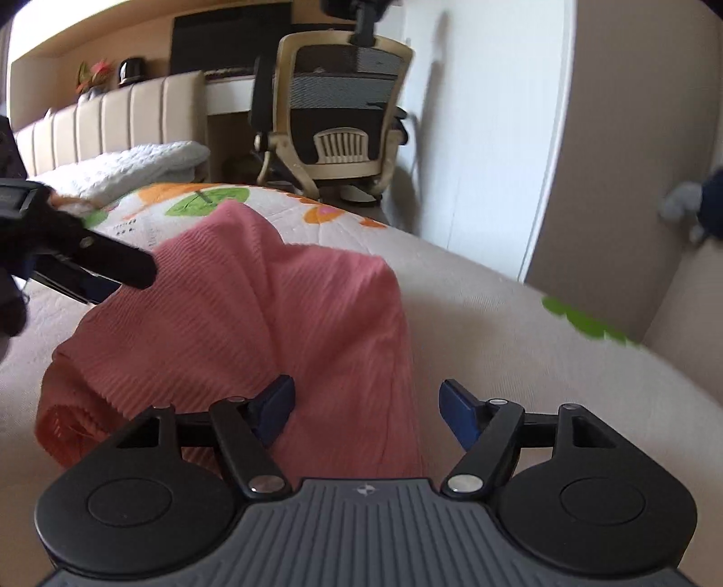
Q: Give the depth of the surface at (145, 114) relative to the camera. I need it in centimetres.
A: about 112.6 centimetres
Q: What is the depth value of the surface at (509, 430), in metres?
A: about 0.076 metres
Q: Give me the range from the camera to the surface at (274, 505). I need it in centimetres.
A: about 5.1 centimetres
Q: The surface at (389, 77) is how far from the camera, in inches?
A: about 37.8 inches
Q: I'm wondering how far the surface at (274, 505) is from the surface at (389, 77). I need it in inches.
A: about 48.1 inches
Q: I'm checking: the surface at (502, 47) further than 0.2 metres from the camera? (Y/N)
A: Y
